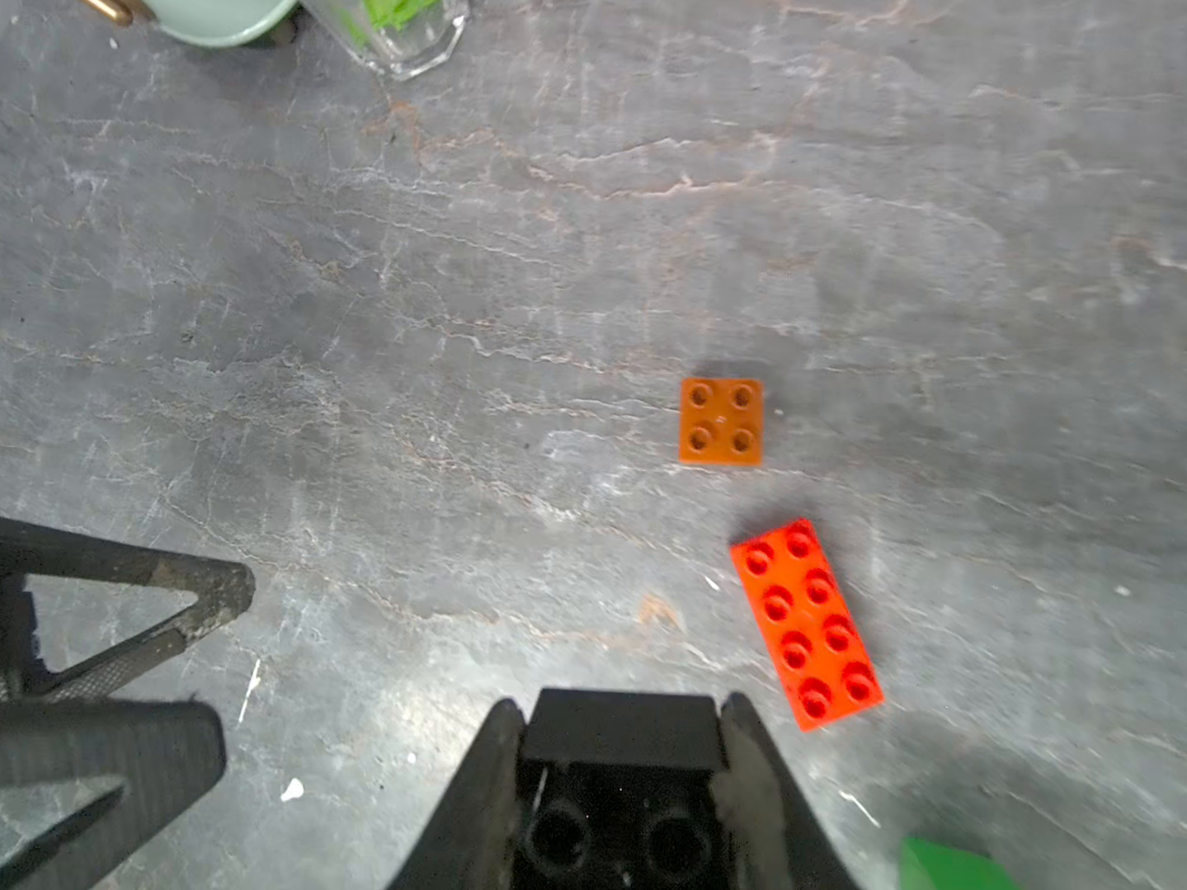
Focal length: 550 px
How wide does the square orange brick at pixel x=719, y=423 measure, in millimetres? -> 32 mm
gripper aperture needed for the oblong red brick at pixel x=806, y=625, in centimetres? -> 3.2 cm
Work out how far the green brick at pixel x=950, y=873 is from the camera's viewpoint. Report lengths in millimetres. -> 187 mm
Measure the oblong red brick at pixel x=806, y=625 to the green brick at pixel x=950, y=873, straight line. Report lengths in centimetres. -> 8.6 cm
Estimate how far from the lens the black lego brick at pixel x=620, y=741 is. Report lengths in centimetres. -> 8.6 cm
